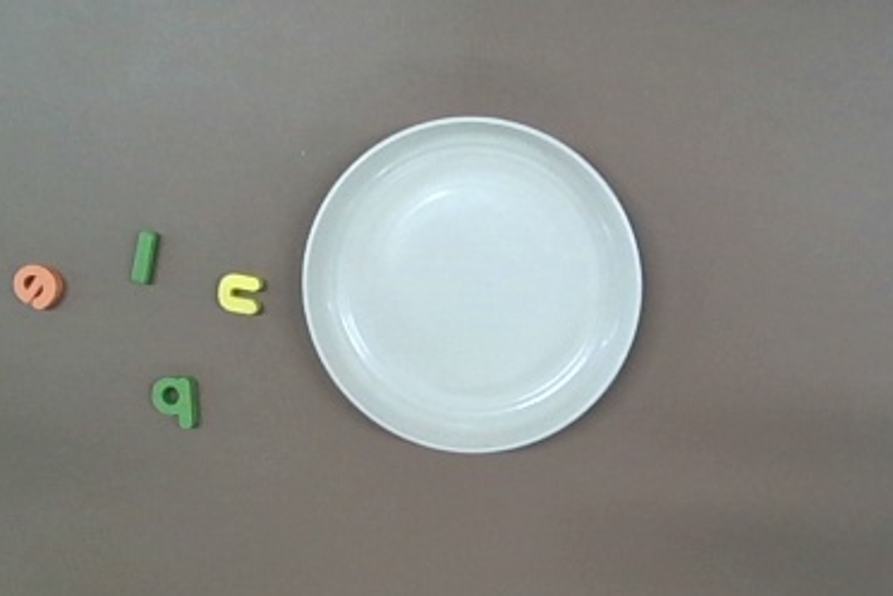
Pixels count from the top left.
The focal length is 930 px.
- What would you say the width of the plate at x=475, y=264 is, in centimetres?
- 19.7 centimetres
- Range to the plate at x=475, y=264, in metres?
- 0.559 metres
